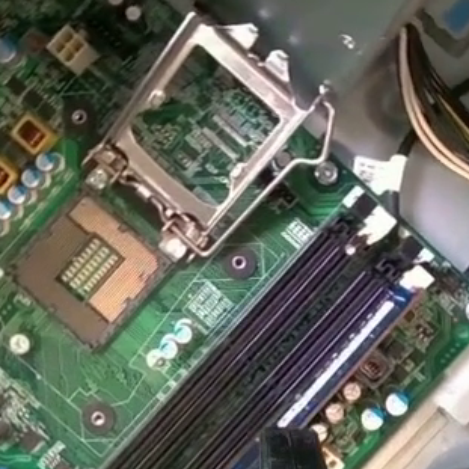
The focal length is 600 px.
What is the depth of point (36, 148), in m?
0.198
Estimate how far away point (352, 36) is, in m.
0.136
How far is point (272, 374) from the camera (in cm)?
20.5
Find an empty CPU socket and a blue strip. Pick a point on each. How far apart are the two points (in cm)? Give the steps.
Empty CPU socket: pixel (106, 264), depth ≈ 20.9 cm
Blue strip: pixel (355, 340), depth ≈ 19.1 cm
Gap in the image plane ≈ 8.7 cm
Depth gap = 20.9 − 19.1 = 1.8 cm
Distance = √(gap in the image plane² + depth gap²) = √(8.7² + 1.8²) = 8.9 cm
